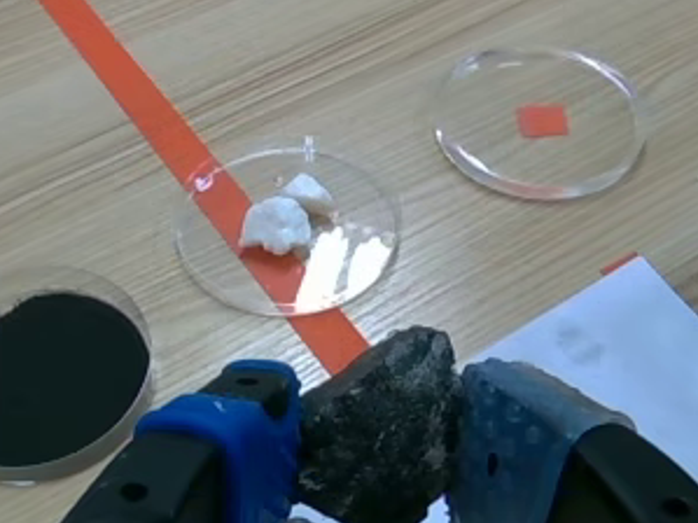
[request] Looking at this photo, what's the depth of the mineral at (381, 421)? In millimeters, please. Answer in a sentence.
[reply] That's 136 mm.
[request] depth of the spot at (486, 5)
In millimeters, please. Answer in a sentence.
[reply] It's roughly 470 mm from the lens.
[request] How far does the spot at (101, 430) lie from the point of view of this shot? In millimeters, please. Tell me briefly.
[reply] Estimated at 306 mm.
[request] Please tell me the depth of the spot at (491, 381) as seen from the camera. In millimeters, please. Tell me briefly.
[reply] Maybe 132 mm.
[request] Need the farther of the spot at (68, 113) and the spot at (409, 414) from the camera. Answer in a sentence.
[reply] It's the spot at (68, 113).
